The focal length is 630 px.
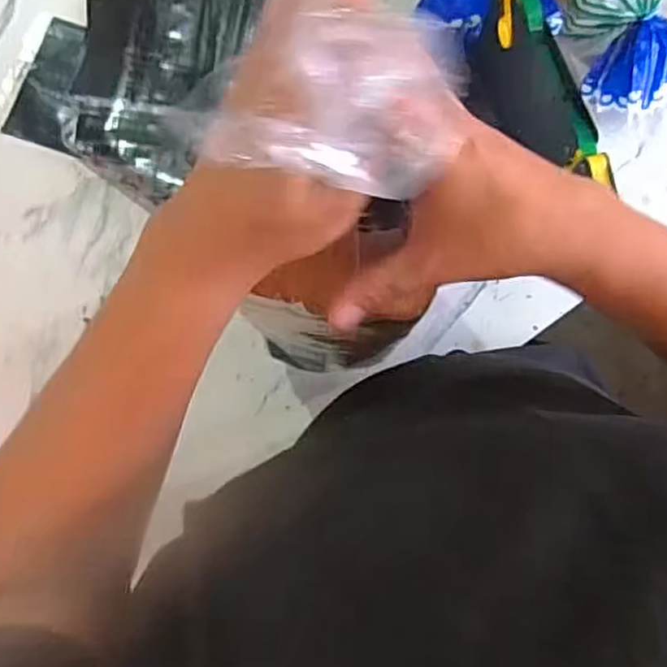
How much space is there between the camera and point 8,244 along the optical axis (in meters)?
0.61

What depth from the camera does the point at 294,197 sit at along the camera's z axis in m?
0.23

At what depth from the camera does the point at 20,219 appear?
0.61 metres

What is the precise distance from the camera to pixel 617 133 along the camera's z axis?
589 mm

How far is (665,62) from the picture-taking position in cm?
57.8

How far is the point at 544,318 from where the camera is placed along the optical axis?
1.883 ft

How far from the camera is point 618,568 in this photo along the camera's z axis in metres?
0.18

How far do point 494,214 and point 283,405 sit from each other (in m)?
0.35

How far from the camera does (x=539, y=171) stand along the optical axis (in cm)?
27.4

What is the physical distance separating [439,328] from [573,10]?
1.073 feet

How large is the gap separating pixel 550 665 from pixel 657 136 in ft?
1.89

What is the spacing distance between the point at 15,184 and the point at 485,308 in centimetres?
45.2

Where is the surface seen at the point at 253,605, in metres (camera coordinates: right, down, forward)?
(-0.024, 0.088, 0.212)

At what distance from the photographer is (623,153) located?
0.59 metres

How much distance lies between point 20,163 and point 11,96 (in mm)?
73

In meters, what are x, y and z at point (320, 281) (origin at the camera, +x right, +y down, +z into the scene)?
(-0.004, -0.026, 0.317)

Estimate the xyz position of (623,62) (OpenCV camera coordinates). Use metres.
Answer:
(0.277, -0.257, 0.568)
